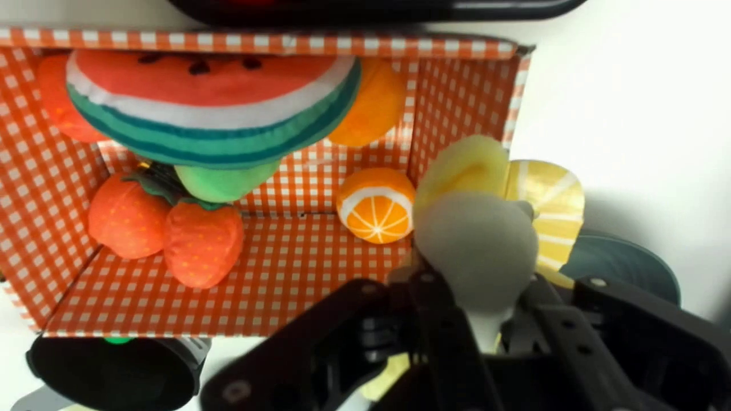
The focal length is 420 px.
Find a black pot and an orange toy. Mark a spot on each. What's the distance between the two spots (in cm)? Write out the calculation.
Black pot: at (114, 371), depth ~ 34.0 cm
Orange toy: at (376, 209), depth ~ 27.3 cm
Difference across the image ~ 24.9 cm
Depth difference = 34.0 - 27.3 = 6.7 cm
Total distance = sqrt(difference across the image**2 + depth difference**2) = sqrt(24.9**2 + 6.7**2) = 25.8 cm
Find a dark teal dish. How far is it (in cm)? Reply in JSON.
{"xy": [619, 268], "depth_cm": 37.4}
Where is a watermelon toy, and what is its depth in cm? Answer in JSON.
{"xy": [211, 114], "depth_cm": 17.5}
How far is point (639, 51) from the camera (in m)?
0.274
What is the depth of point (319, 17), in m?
0.223
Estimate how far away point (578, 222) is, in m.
0.201
